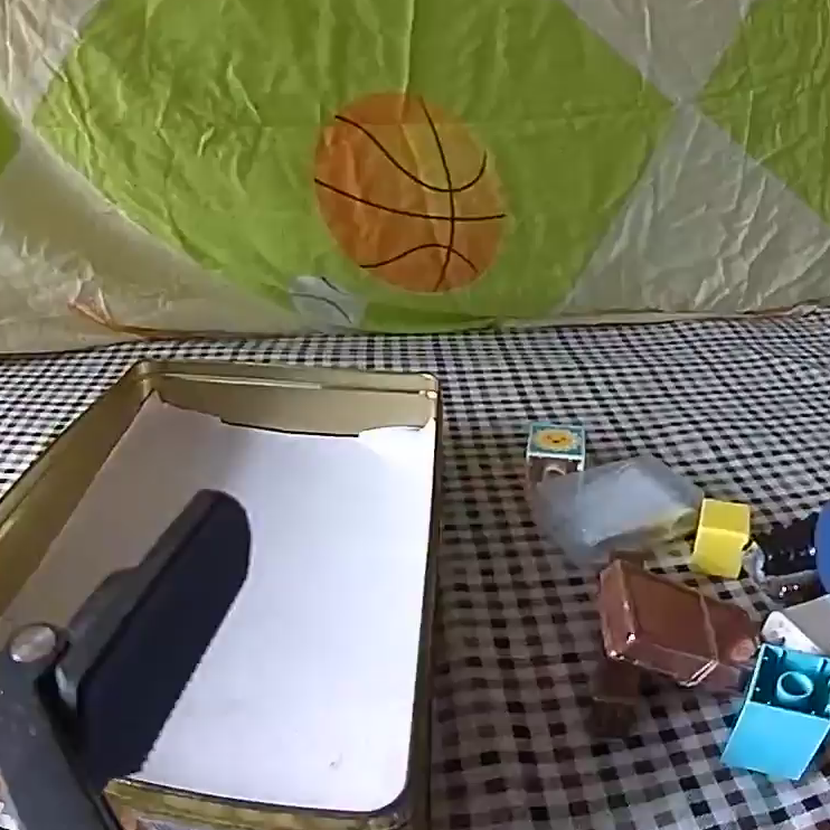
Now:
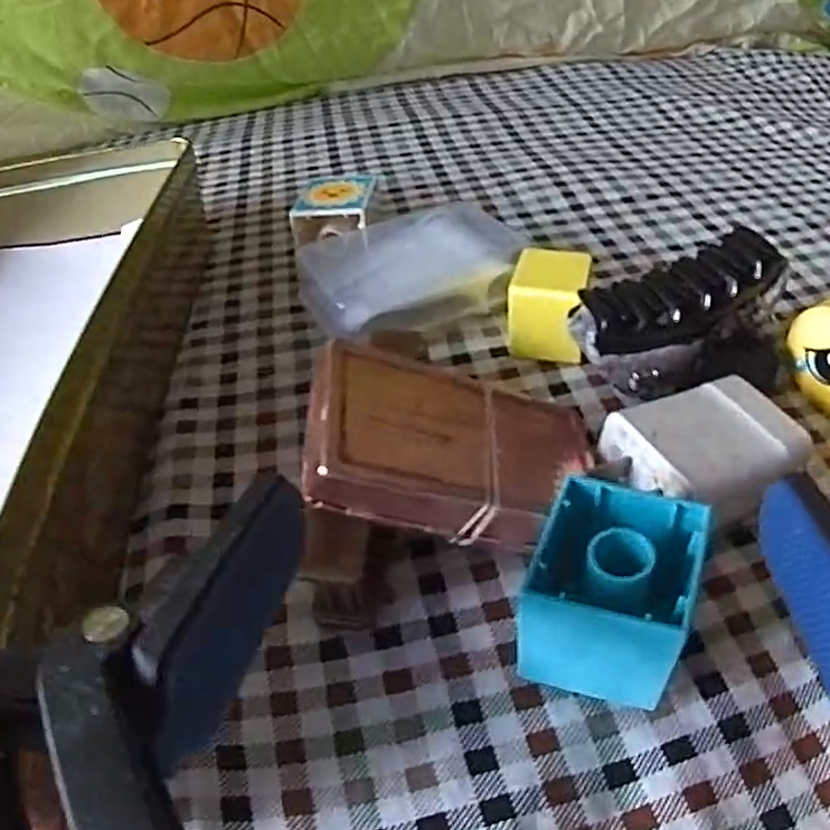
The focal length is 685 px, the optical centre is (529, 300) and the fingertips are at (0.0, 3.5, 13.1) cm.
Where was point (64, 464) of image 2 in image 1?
[431, 624]
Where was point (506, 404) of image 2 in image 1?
[709, 603]
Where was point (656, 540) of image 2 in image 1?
[812, 678]
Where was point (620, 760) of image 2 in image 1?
[778, 808]
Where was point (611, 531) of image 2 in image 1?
[788, 673]
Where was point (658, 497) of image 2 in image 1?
[812, 655]
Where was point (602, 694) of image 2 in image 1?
[768, 769]
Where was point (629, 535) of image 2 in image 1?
[798, 675]
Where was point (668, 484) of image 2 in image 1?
[812, 650]
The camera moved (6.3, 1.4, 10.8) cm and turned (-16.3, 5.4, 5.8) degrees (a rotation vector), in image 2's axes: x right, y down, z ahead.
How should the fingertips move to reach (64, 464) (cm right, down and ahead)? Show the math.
In image 1: (431, 624)
Lens distortion: too large to triangulate
Depth by eye ≈ 13.4 cm
Right of the camera ≈ -11.2 cm
Down from the camera ≈ 4.0 cm
From the fingertips = (right, down, depth) - fingertips = (-11.2, 4.0, 13.4) - (0.0, 3.5, 13.1) = (-11.2, 0.5, 0.3) cm
Would closing now pinch that exact spot? no
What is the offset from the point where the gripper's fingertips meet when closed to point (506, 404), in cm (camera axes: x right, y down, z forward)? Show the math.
In image 1: (709, 603)
Lens distortion: too large to triangulate
Depth by eye ≈ 17.6 cm
Right of the camera = (x - centre x) * depth / focal length = (506 - 529) * 17.6 / 685 = -0.6 cm
Down from the camera = (y - centre y) * depth / focal length = (404 - 300) * 17.6 / 685 = 2.7 cm
From the fingertips = (right, down, depth) - fingertips = (-0.6, 2.7, 17.6) - (0.0, 3.5, 13.1) = (-0.6, -0.8, 4.5) cm
Would closing now pinch that exact spot? no
